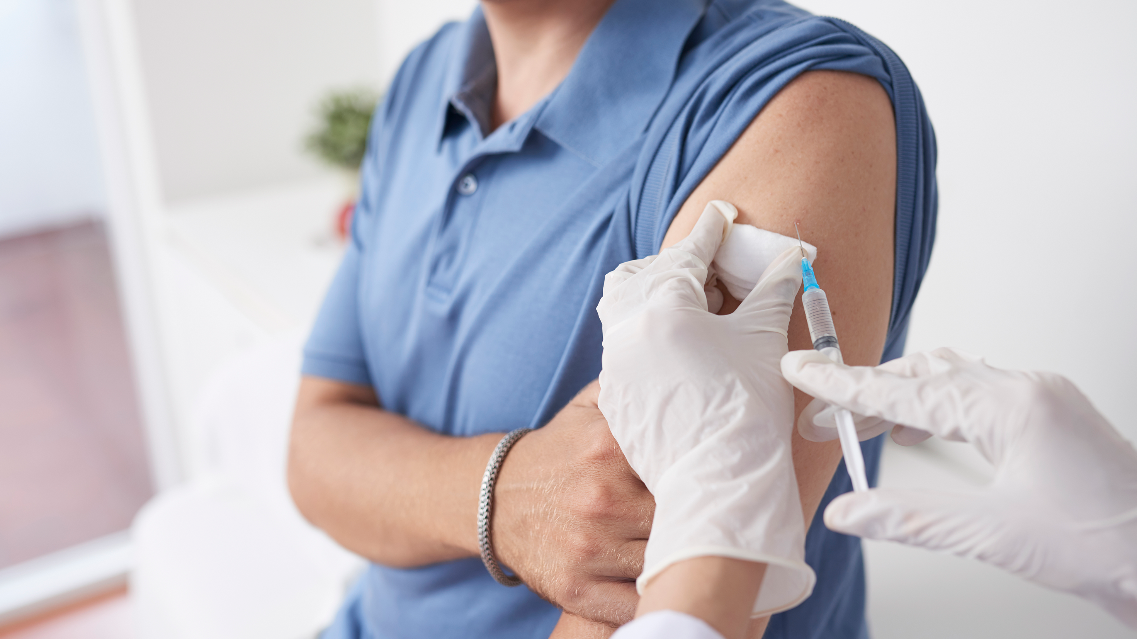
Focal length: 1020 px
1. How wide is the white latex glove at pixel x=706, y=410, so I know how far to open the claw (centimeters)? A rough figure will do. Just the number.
8
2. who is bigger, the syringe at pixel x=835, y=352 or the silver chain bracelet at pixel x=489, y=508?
syringe
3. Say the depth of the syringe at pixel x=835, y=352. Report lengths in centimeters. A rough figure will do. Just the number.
46
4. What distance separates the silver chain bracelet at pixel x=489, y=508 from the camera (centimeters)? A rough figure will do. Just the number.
57
